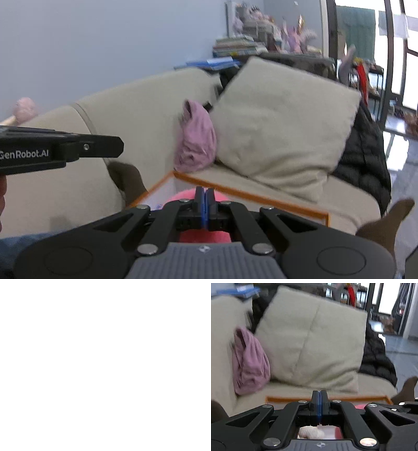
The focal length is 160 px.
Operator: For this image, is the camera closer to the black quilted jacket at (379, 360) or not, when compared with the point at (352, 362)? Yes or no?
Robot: no
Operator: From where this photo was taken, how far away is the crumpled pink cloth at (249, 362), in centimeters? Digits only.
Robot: 49.2
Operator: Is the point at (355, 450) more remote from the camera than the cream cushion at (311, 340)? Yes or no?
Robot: no
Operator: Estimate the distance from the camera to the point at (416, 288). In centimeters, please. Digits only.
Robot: 226.7
